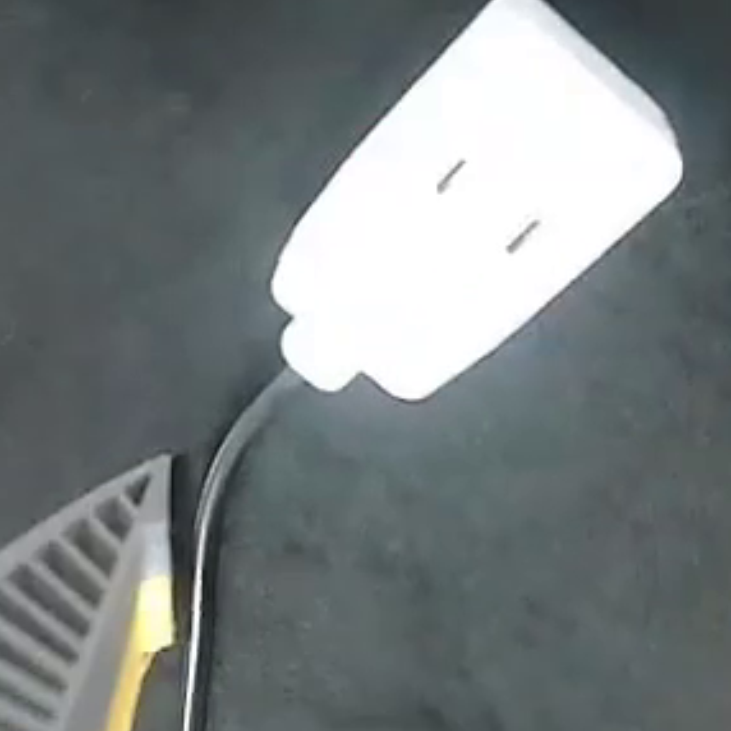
From the lens, the white outlet socket is about 146 mm away.
In reality, the white outlet socket is 32 mm wide.
